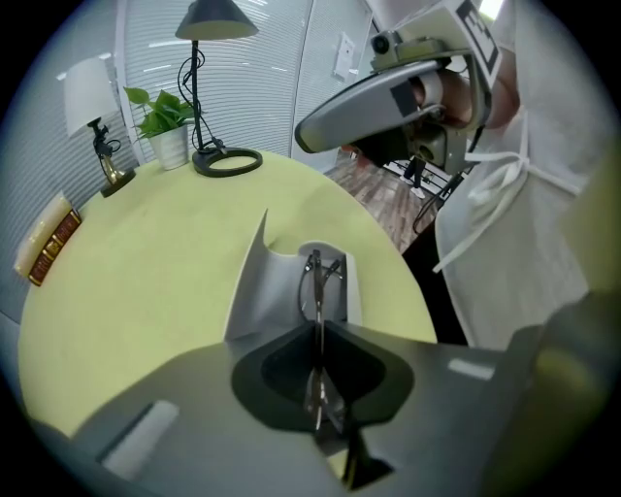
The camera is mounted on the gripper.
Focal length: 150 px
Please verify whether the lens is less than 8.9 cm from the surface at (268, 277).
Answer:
No
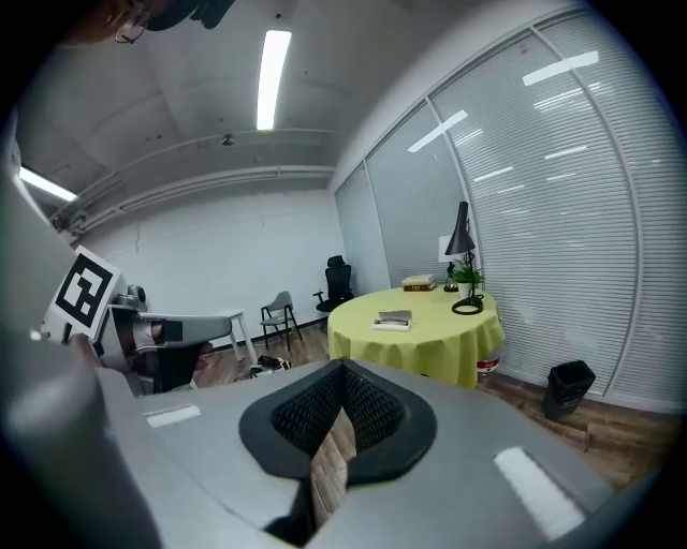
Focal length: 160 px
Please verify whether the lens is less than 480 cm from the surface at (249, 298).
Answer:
Yes
